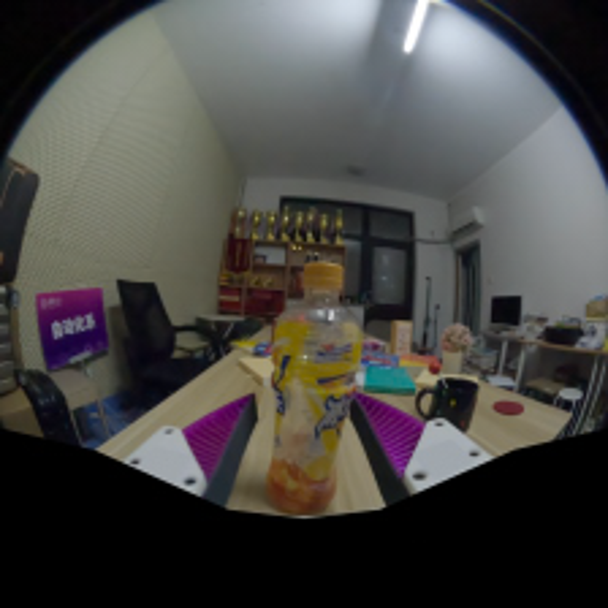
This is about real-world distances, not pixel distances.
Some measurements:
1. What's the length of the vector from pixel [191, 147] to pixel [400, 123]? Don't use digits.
two hundred nineteen centimetres
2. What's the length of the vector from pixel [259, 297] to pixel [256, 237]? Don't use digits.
eighty-four centimetres
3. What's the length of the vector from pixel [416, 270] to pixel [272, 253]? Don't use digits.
two hundred twenty-five centimetres
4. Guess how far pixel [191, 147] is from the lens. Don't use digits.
one hundred seventy-two centimetres
